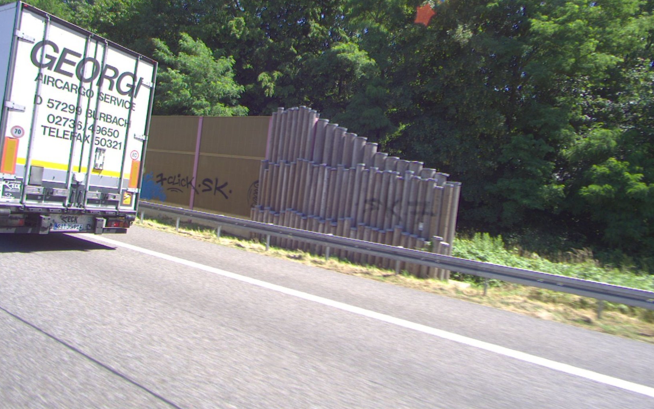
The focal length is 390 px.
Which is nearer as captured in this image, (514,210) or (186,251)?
(186,251)

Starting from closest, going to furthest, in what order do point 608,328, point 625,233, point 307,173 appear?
point 608,328 → point 307,173 → point 625,233

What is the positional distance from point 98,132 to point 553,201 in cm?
2298

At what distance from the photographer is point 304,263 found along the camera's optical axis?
970 cm

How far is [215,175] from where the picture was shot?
661 inches

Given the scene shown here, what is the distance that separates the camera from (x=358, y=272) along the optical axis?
962 centimetres

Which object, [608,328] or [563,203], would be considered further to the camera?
[563,203]

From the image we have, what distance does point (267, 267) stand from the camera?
858 cm

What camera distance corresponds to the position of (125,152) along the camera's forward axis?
688cm

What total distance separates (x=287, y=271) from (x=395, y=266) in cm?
465

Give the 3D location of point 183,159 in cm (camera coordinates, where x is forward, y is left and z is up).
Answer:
(1775, 661, 198)

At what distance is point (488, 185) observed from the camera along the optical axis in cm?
2270

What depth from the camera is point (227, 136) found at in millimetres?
16470

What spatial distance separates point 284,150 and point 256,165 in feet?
4.89

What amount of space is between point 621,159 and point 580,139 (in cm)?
231

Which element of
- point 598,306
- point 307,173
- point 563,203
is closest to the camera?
point 598,306

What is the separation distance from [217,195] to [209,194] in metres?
0.50

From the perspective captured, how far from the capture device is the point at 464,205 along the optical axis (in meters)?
25.6

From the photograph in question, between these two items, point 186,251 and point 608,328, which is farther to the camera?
point 186,251

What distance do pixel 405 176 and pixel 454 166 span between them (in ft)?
37.1

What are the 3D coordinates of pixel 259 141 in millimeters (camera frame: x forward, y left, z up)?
(15667, 2734, 2421)

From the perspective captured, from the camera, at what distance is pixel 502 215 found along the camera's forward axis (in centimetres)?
2263

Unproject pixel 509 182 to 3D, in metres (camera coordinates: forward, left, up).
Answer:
(21.90, -9.92, 1.16)
